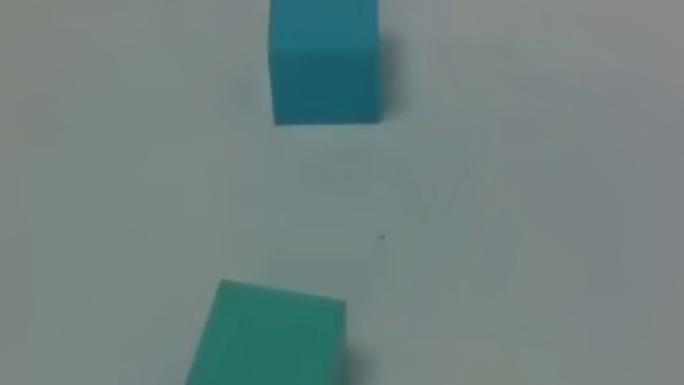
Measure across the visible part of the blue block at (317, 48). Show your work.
Actual size ≈ 3.8 cm
Edges: (271, 48), (379, 48)
Size in the image = 379 - 271 = 108 px
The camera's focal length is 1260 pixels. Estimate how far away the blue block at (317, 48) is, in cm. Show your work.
Distance = focal length × actual size / size in the image = 1260 × 3.8 / 108 = 44.3 cm
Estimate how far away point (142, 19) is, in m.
0.53
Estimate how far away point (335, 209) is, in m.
0.46
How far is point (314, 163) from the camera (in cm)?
47.2
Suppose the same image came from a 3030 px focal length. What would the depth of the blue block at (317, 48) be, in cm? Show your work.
Distance = focal length × actual size / size in the image = 3030 × 3.8 / 108 = 106.6 cm
